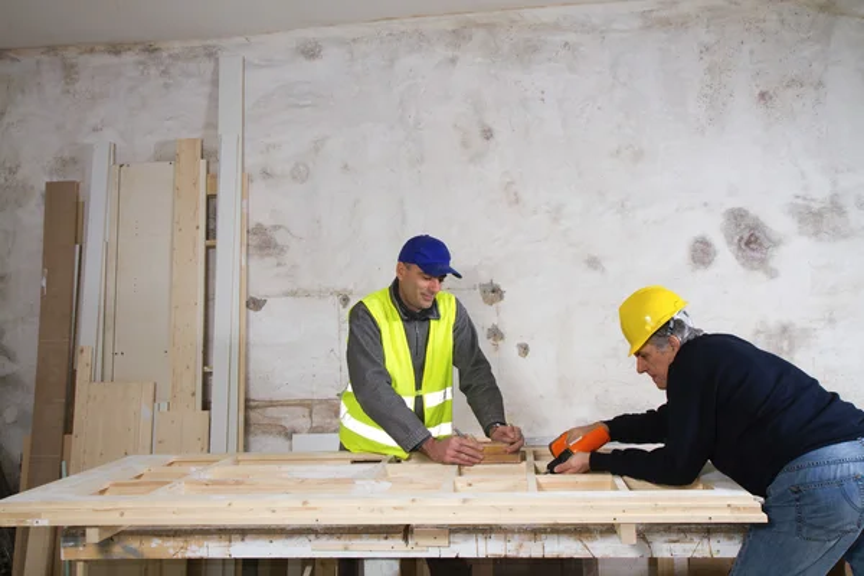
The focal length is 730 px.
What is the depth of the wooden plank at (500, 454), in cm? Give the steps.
Edge pixels: (482, 453), (524, 453)
Physical span ~ 16.2 cm
Apparent span = 524 - 482 = 42 px
Depth = focal length * physical span / apparent span = 730 * 16.2 / 42 = 281.6 cm
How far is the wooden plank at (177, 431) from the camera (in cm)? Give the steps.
Edge pixels: (153, 432), (209, 432)
Physical span ~ 31.1 cm
Apparent span = 209 - 153 = 56 px
Depth = focal length * physical span / apparent span = 730 * 31.1 / 56 = 405.4 cm
